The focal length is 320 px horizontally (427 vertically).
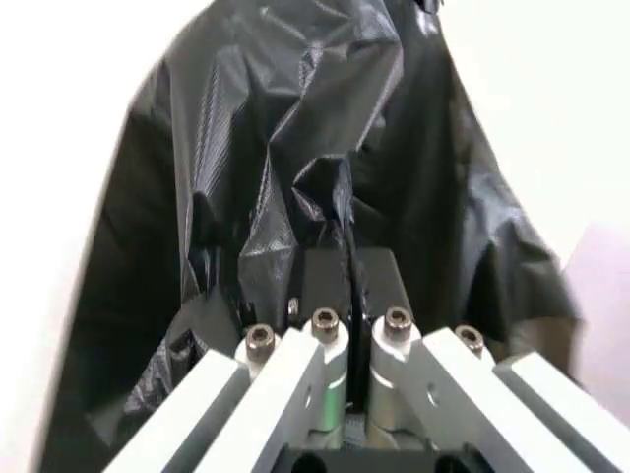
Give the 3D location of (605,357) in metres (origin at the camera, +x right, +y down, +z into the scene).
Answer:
(0.518, 0.157, 0.564)

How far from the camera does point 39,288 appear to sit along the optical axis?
208 millimetres

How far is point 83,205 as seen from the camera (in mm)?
198

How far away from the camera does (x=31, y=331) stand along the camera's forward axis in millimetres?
215

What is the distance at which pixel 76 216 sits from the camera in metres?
0.20

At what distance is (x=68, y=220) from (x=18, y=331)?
0.07 m

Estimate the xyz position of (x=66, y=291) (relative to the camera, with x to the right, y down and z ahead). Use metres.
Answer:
(-0.168, 0.027, 0.214)

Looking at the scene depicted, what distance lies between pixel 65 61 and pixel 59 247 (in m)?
0.09

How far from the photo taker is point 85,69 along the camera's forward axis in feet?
0.57

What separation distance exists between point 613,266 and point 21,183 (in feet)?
2.47

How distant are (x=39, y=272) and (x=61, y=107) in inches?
3.37

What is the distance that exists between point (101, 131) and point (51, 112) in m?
0.02

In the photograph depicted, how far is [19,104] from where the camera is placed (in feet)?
0.55

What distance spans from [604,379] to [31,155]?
816 mm

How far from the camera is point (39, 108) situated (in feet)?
0.56

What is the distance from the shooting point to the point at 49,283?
20.8 cm

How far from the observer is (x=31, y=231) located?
7.71 inches

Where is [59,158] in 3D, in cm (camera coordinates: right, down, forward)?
(-14.8, -3.5, 18.3)
